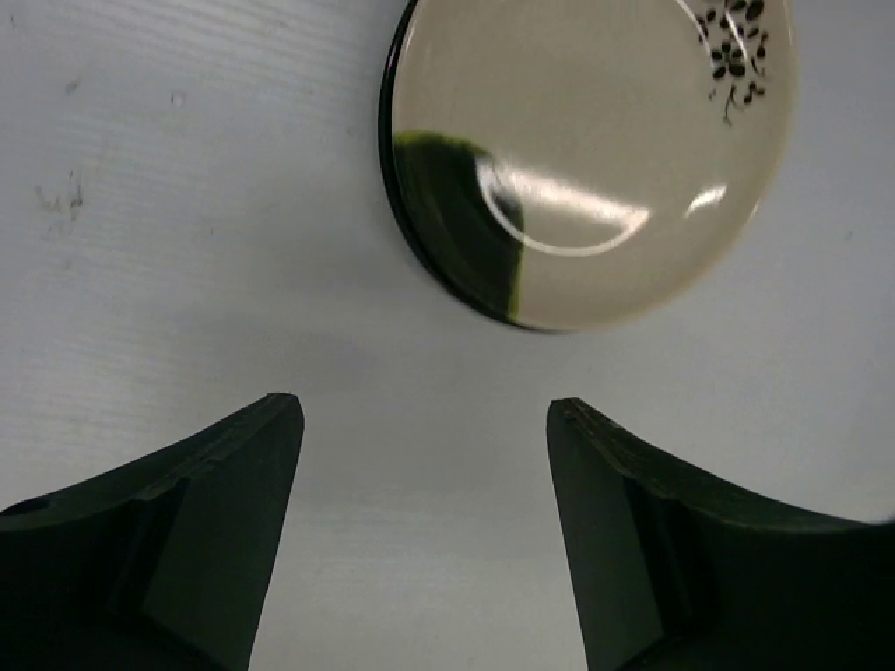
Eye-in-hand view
[request] How much reach is still needed along the approach axis to get level with the plate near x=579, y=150, in centimetres?
[reply] ~11.0 centimetres
[request] What is the lateral distance, with direction, from the gripper tips to the plate, in centimetres?
[reply] Right by 5.8 centimetres
